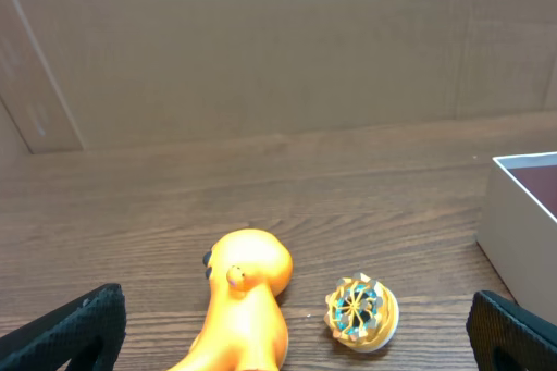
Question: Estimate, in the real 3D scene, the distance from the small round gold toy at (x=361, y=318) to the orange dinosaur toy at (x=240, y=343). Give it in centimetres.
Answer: 8.8

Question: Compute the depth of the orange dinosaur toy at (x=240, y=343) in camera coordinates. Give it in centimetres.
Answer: 20.3

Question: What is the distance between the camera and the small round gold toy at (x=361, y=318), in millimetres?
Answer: 245

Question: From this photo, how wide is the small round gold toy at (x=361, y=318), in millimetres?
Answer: 51

